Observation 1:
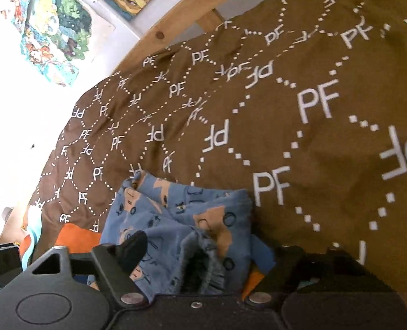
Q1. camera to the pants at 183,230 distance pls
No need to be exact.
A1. 15 cm

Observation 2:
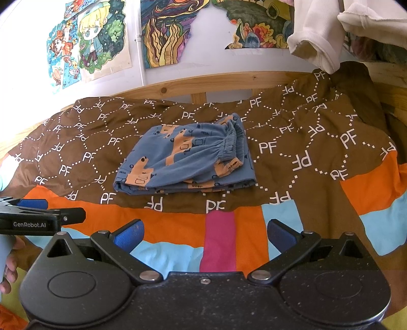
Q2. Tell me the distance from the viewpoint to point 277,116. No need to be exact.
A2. 42 cm

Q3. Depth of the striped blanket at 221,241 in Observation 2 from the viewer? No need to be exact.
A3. 21 cm

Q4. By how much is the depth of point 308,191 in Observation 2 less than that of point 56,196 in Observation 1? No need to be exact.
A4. 18 cm

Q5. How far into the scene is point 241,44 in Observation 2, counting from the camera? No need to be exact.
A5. 52 cm

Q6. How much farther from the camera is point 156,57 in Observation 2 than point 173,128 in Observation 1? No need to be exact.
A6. 26 cm

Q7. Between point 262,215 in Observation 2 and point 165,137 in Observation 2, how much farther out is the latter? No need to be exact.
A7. 14 cm

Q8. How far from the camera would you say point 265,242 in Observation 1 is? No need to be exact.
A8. 14 cm

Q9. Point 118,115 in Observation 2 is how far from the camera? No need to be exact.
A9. 49 cm

